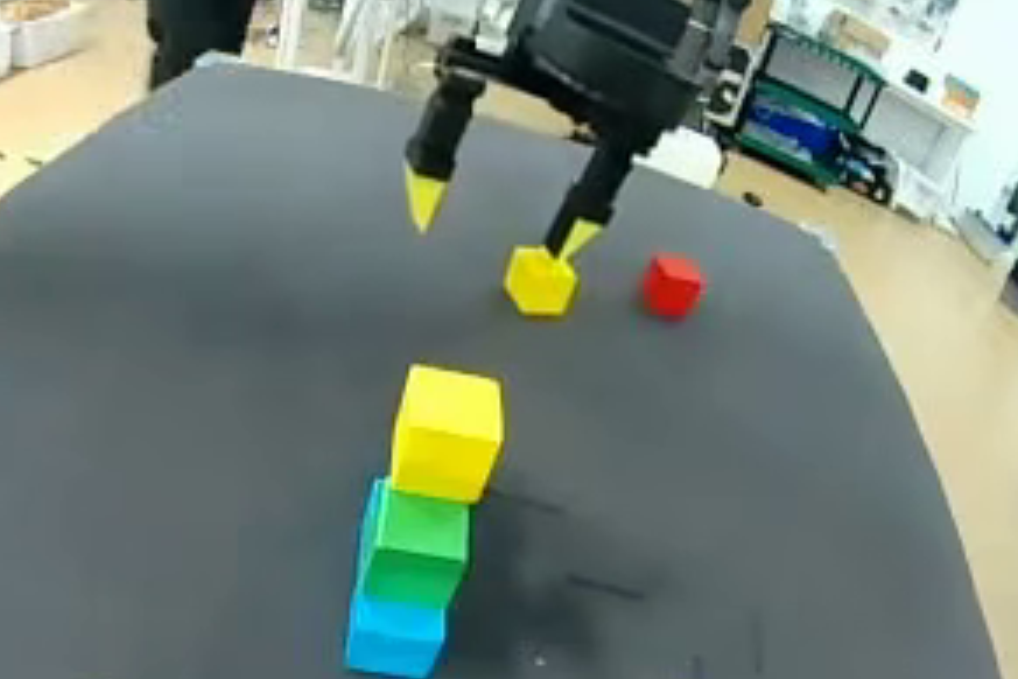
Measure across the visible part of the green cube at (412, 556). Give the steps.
True size ≈ 3.6 cm
Opposite edges: (404, 605), (422, 498)
Size in pixels = √((422 - 404)² + (605 - 498)²) = 109 px
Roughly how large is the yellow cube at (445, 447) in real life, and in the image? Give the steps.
True size ≈ 4.0 cm
Opposite edges: (437, 494), (459, 373)
Size in pixels = √((459 - 437)² + (494 - 373)²) = 123 px
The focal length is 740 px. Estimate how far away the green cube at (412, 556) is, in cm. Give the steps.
Distance = focal length × true size / size in pixels = 740 × 3.6 / 109 = 24.4 cm
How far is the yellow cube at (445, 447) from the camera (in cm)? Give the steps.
Distance = focal length × true size / size in pixels = 740 × 4.0 / 123 = 24.1 cm
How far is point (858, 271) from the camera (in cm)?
243.7
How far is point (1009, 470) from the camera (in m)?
1.746
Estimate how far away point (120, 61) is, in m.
2.790
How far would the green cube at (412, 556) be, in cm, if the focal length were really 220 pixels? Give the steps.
Distance = focal length × true size / size in pixels = 220 × 3.6 / 109 = 7.3 cm
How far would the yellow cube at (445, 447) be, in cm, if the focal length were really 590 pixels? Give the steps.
Distance = focal length × true size / size in pixels = 590 × 4.0 / 123 = 19.2 cm
